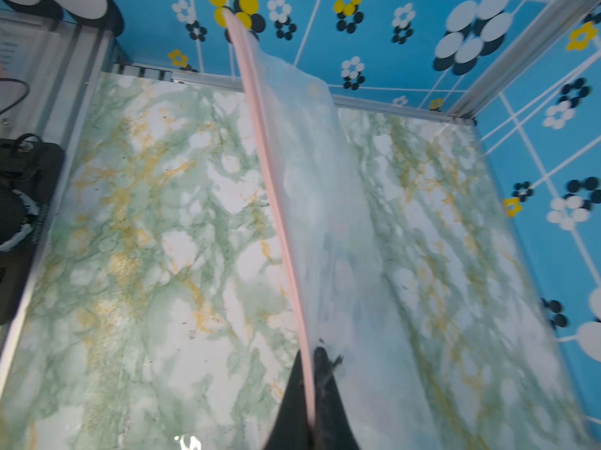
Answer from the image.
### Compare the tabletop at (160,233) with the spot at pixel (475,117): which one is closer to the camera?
The tabletop at (160,233).

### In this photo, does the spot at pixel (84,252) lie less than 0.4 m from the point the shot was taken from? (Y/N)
Y.

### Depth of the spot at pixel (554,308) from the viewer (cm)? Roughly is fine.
43 cm.

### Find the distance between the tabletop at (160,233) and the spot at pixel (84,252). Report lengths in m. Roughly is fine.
0.08 m.

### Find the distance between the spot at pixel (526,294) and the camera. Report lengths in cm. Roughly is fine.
46 cm.

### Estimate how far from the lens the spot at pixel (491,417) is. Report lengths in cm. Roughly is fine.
36 cm.

